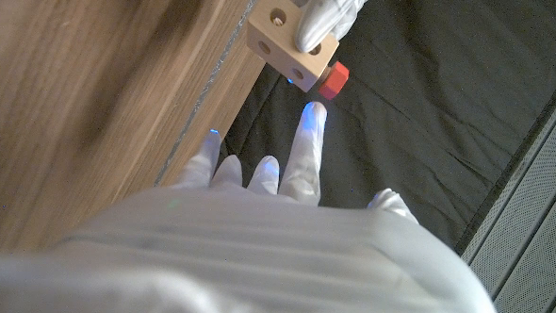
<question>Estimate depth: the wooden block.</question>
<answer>15.9 cm</answer>
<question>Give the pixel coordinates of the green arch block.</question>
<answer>no green arch block in view</answer>
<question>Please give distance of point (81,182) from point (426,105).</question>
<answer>80.0 cm</answer>
